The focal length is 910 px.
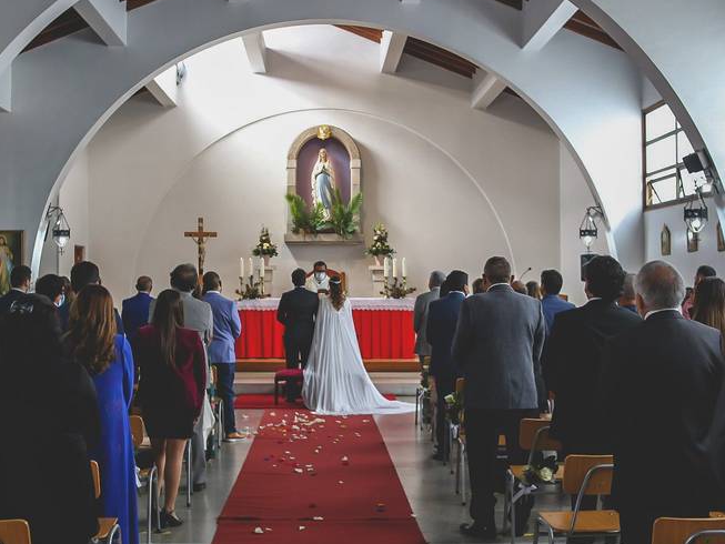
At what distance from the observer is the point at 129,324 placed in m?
7.90

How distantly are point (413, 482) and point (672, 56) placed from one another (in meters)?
4.98

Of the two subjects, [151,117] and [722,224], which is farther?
[151,117]

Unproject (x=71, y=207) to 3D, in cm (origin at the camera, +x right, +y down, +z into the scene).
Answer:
(-523, -117, 1610)

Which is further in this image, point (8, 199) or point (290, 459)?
point (8, 199)

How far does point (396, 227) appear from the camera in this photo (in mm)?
17048

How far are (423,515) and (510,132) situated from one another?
37.9 ft

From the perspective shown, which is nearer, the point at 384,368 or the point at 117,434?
the point at 117,434

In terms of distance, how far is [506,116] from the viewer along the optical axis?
16759 mm

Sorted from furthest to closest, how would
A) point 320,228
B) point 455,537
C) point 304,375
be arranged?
point 320,228 → point 304,375 → point 455,537

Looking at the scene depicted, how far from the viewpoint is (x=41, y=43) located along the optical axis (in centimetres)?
1169

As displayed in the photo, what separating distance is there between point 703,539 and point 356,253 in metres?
14.0

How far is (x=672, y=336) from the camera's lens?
11.7 ft

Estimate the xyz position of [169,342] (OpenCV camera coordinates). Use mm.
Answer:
(-1165, 425, 5436)

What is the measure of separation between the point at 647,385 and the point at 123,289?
14401 millimetres

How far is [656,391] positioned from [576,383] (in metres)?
1.20

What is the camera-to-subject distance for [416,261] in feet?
55.8

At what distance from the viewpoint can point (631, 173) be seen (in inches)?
519

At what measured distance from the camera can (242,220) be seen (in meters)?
17.1

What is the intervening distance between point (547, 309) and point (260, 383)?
6.46 meters

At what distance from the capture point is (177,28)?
1172 centimetres

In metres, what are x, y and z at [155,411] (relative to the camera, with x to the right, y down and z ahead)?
(-1.27, 0.85, 5.53)

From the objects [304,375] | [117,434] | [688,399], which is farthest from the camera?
[304,375]
